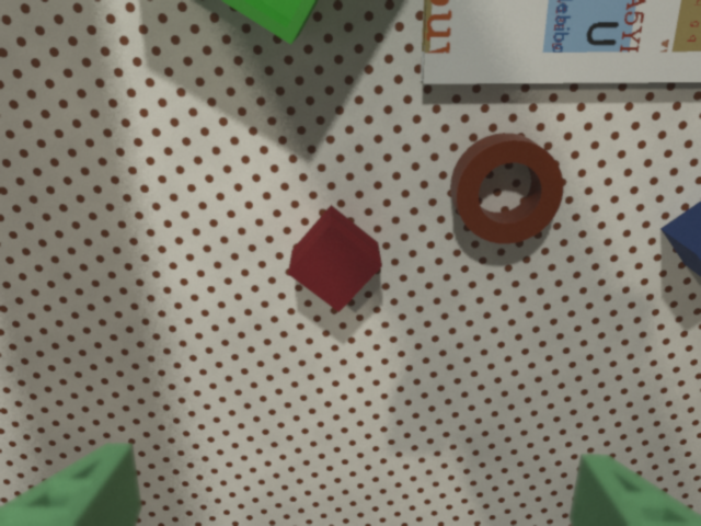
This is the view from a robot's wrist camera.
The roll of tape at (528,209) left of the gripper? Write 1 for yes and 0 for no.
0
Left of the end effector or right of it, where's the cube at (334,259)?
The cube at (334,259)? left.
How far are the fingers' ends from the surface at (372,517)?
356 mm.
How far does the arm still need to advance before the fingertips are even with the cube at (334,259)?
Estimated 216 mm.
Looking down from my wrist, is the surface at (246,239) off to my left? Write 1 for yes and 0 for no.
1
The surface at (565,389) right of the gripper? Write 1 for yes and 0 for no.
1
